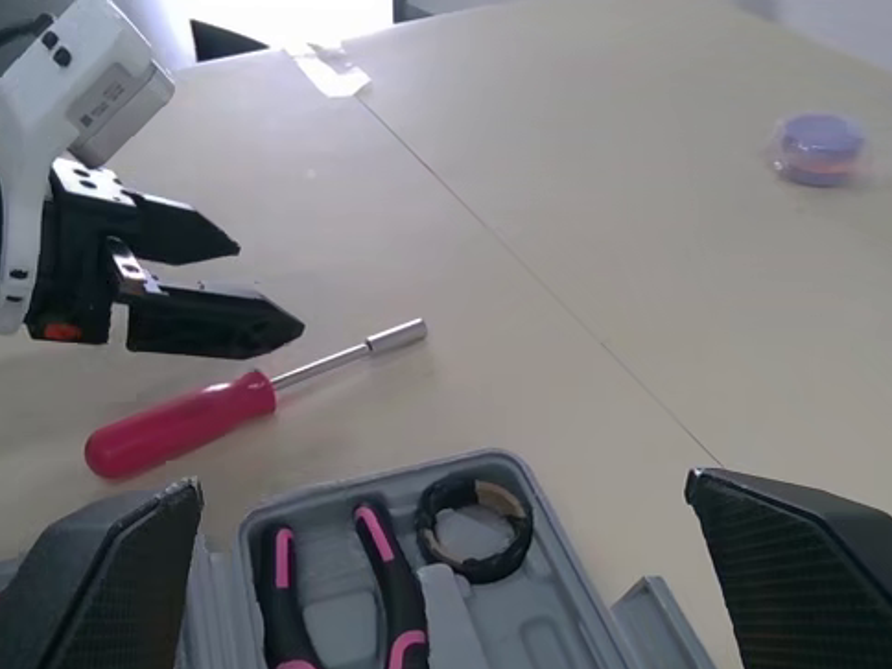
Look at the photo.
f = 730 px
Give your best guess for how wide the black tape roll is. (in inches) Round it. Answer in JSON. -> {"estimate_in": 2}
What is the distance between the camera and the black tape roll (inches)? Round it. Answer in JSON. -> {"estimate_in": 11}
